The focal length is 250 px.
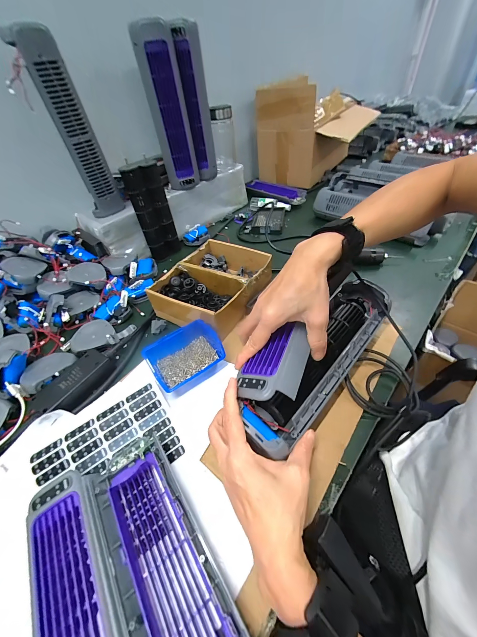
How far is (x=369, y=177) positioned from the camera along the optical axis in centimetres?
76.9

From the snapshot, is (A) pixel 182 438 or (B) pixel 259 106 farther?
(B) pixel 259 106

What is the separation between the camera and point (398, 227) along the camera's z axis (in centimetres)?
30.3

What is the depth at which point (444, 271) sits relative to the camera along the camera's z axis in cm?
52.2

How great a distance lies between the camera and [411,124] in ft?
4.387

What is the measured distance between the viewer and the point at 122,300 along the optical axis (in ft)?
1.700

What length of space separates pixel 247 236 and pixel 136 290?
35.2 cm

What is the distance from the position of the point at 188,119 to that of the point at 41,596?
828mm

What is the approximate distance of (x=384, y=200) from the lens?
0.948 feet

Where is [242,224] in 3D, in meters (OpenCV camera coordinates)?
(0.011, -0.291, 0.774)

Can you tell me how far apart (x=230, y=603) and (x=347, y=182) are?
0.924 meters

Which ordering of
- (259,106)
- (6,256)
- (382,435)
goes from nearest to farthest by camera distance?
(382,435)
(6,256)
(259,106)

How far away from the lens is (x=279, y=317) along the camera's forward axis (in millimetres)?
284

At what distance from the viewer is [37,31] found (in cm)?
41.1

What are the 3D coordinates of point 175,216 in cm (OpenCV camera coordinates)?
(-18.0, -29.1, 71.3)

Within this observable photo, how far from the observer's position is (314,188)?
35.99 inches

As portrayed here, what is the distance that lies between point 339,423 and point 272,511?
157mm

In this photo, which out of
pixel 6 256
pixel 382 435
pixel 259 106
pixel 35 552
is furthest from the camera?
pixel 259 106

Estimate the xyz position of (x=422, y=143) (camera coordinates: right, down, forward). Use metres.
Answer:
(0.740, -0.705, 1.000)

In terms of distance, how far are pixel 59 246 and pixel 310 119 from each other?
87.1 cm

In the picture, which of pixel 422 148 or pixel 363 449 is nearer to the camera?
pixel 363 449

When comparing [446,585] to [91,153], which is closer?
[446,585]

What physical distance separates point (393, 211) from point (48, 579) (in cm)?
51.6
